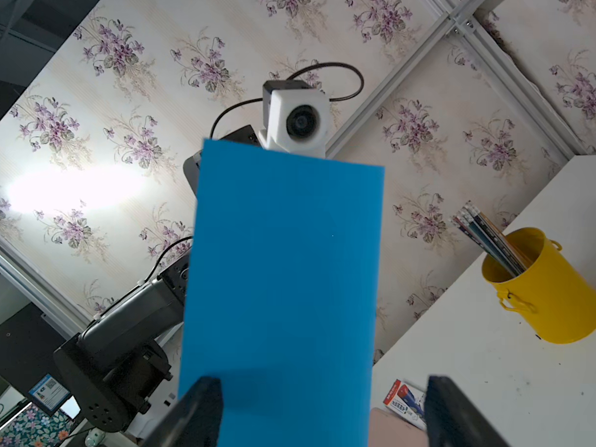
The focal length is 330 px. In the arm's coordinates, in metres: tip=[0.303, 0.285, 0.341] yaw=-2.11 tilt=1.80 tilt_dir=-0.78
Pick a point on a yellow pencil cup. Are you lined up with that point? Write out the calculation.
Yellow pencil cup: at (544, 289)
Going straight down, the gripper lands at: (318, 393)
Gap right in the picture: about 0.135 m
Gap up in the picture: about 0.306 m
Picture right, in the arm's axes = (cos(yaw), sin(yaw)) = (cos(-2.11), sin(-2.11)) = (-0.513, -0.858)
Picture up, in the arm's axes = (-sin(yaw), cos(yaw)) = (0.858, -0.513)
Move = gap right * picture right + gap up * picture up = 0.135 * (-0.513, -0.858) + 0.306 * (0.858, -0.513) = (0.193, -0.273) m
Goal = tip + move = (0.303, 0.285) + (0.193, -0.273) = (0.496, 0.012) m
Length of the move = sqrt(0.193^2 + (-0.273)^2) = 0.334 m
Lined up (within 0.02 m)? 0.334 >= 0.02, so no
